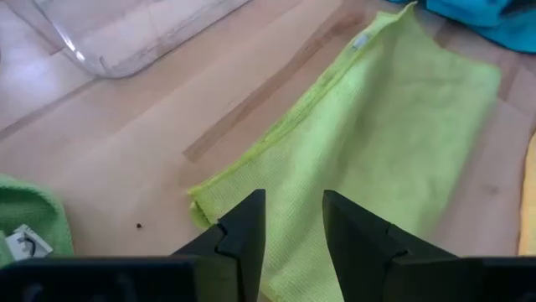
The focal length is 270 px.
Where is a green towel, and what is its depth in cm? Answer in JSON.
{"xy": [371, 139], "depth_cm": 22.7}
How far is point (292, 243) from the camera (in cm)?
17.5
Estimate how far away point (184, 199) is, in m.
0.180
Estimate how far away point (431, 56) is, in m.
0.287
